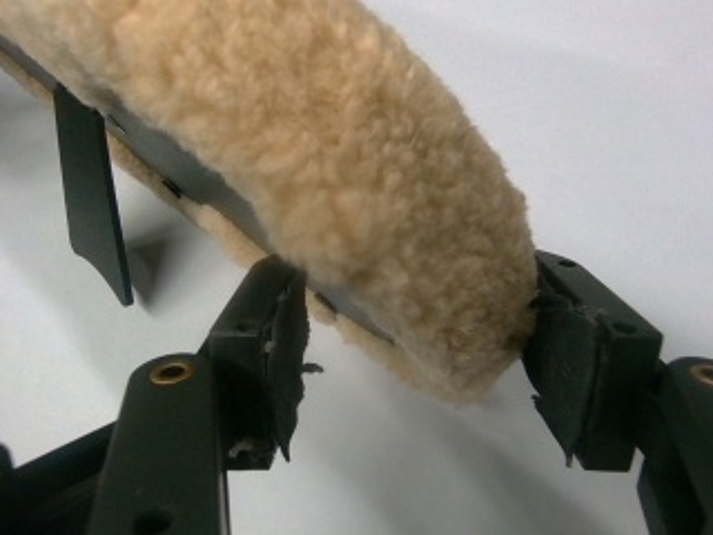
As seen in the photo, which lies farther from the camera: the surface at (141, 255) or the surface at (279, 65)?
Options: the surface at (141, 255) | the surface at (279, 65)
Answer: the surface at (141, 255)
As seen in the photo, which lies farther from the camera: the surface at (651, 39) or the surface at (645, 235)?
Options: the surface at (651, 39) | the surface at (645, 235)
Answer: the surface at (651, 39)
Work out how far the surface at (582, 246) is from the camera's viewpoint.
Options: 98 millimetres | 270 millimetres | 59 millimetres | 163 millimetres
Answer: 163 millimetres
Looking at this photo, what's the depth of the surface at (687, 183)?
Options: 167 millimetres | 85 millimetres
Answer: 167 millimetres
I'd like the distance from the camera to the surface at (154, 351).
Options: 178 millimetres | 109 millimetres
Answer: 178 millimetres
